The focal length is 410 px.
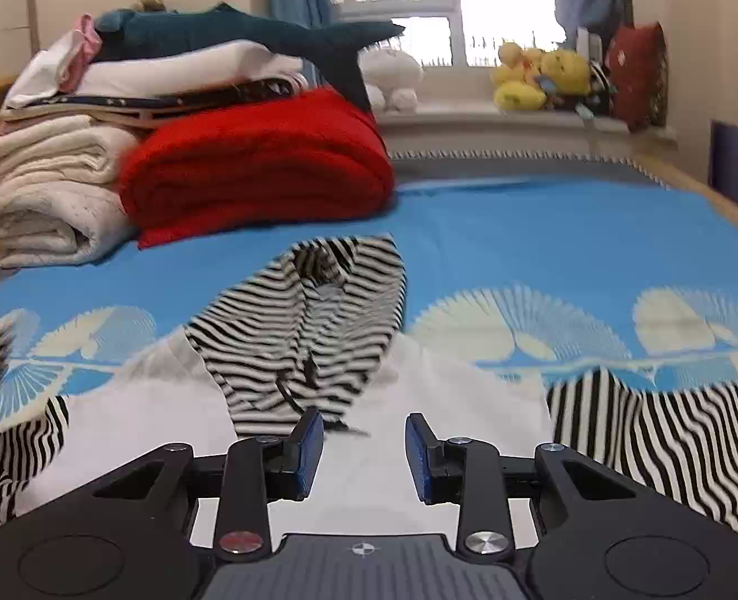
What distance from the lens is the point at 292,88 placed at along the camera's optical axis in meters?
0.81

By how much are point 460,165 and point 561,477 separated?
1.13m

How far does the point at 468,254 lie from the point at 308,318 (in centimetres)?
28.1

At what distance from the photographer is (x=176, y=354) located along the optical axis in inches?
17.29

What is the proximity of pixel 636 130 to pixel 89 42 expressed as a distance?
1.62 m

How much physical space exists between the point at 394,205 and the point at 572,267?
40.8 cm

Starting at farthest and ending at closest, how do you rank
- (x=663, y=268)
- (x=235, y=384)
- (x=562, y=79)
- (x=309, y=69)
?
(x=562, y=79)
(x=309, y=69)
(x=663, y=268)
(x=235, y=384)

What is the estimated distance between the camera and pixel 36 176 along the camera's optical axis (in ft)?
2.49

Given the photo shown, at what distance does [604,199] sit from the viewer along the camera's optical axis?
0.82 m

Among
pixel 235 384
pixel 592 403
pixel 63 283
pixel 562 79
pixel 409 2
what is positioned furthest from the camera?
pixel 409 2

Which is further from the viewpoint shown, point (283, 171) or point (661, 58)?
point (661, 58)

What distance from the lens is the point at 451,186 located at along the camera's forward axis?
0.93 m

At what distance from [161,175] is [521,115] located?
3.307ft

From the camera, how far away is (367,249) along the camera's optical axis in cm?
57.9

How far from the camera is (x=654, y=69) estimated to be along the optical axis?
93.6 centimetres

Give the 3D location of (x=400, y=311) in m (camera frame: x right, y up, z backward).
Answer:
(0.037, -0.013, -0.497)

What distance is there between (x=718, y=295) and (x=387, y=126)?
1011 mm

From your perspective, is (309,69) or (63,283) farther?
(309,69)

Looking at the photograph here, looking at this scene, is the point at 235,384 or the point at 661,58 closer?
the point at 235,384

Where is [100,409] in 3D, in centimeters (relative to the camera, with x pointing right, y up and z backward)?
(-30.2, -11.8, -38.7)

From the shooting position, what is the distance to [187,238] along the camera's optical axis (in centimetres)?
83.7

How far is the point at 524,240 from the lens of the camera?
0.67m

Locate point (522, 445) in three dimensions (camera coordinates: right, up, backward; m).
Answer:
(0.130, -0.121, -0.320)
